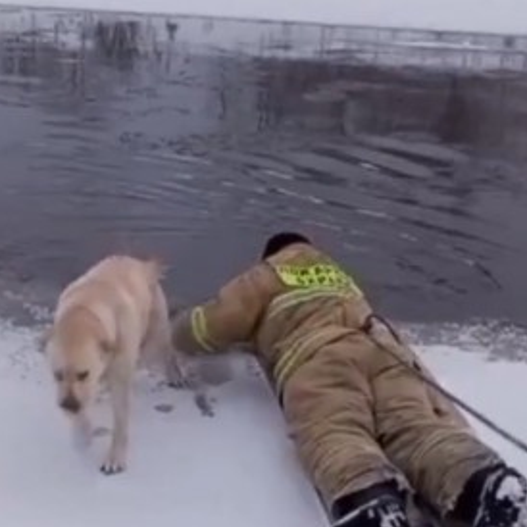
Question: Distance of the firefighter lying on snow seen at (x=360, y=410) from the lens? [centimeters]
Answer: Around 436.7 centimeters.

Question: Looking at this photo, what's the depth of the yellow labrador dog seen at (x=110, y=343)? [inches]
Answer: The depth is 171.2 inches.

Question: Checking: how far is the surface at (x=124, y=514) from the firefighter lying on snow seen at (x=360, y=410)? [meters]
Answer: I'd say 0.763 meters.

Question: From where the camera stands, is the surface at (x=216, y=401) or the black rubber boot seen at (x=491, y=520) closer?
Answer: That's the black rubber boot seen at (x=491, y=520).

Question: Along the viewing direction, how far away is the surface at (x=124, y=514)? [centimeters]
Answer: Somewhere near 419.1 centimeters.

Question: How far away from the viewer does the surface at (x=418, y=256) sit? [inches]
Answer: Somewhere near 243.0 inches.

